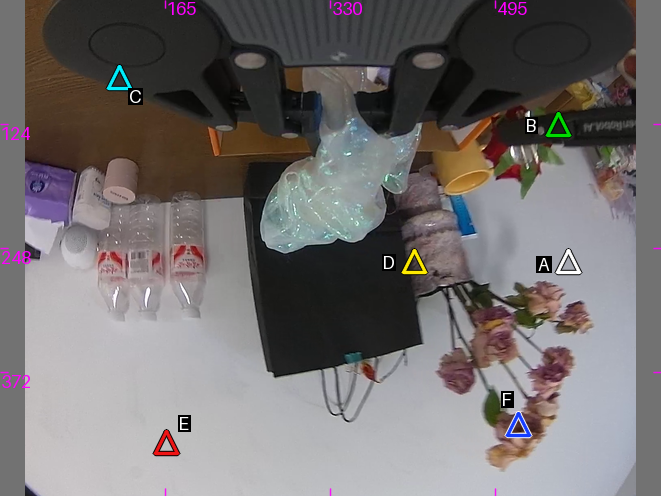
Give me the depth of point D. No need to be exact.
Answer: Roughly 56 centimetres.
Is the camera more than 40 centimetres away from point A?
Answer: yep
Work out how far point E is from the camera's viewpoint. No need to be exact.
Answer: Roughly 40 centimetres.
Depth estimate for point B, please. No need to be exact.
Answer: Approximately 11 centimetres.
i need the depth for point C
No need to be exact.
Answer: 5 centimetres from the camera.
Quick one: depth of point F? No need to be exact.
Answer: Its depth is about 29 centimetres.
